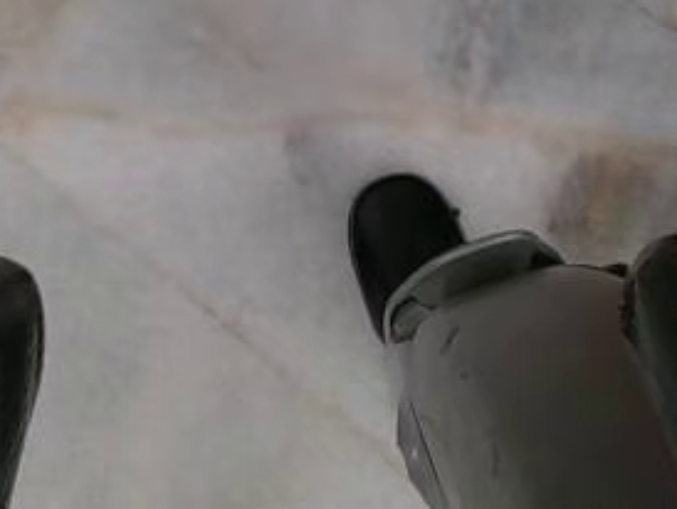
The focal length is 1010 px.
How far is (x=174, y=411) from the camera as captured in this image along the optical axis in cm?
64.2

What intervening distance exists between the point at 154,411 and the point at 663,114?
370 millimetres

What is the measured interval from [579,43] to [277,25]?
0.613 feet

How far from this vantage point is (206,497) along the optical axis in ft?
2.124

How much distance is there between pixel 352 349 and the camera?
2.104 feet

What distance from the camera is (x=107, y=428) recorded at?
642mm

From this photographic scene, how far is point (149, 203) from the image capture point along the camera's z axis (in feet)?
2.071

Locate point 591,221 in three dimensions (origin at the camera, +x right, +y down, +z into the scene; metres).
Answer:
(0.157, -0.021, 0.641)

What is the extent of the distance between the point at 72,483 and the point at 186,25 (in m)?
0.302

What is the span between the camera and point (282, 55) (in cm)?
62.6

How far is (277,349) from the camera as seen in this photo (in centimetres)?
64.0

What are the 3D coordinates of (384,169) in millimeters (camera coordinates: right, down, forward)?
(28, -53, 634)

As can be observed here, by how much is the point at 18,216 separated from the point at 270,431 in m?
0.211

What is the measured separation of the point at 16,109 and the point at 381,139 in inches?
9.14

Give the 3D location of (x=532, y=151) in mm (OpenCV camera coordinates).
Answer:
(120, -64, 635)

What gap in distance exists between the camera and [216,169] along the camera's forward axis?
63.0 cm

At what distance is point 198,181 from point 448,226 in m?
0.158

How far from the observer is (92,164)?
2.062ft
